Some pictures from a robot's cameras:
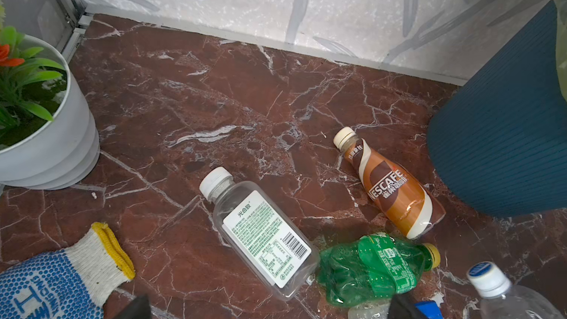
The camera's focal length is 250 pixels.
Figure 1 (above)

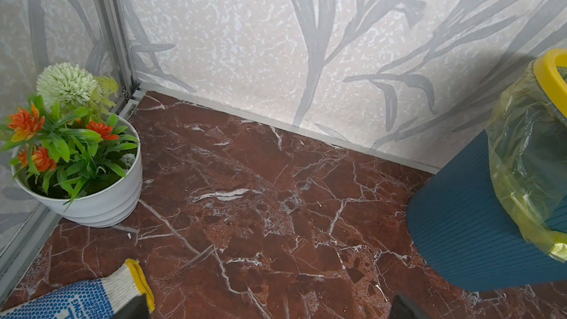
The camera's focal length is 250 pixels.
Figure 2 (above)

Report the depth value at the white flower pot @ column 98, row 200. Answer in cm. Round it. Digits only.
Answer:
29
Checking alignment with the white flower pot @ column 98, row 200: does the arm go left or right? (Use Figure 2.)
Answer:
left
